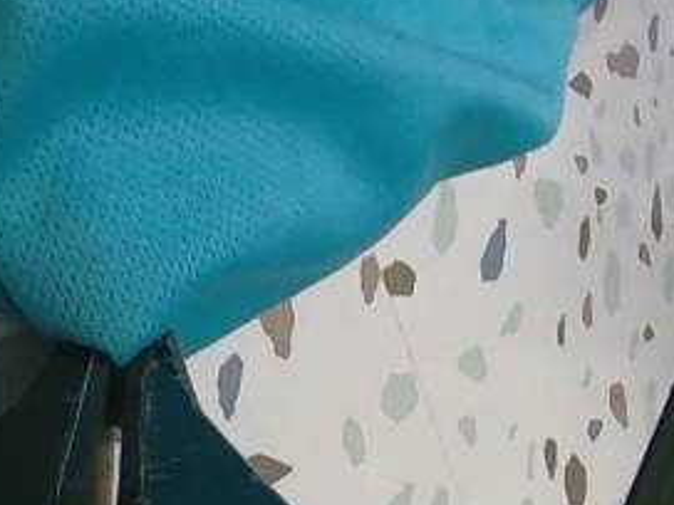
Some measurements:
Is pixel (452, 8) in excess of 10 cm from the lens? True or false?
true
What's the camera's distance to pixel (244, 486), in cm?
Maybe 9 cm.
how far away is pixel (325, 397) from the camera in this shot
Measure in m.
Roughly 0.20 m from the viewpoint.
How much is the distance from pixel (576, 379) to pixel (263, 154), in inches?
It comes to 8 in.
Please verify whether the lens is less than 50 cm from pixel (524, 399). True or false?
true
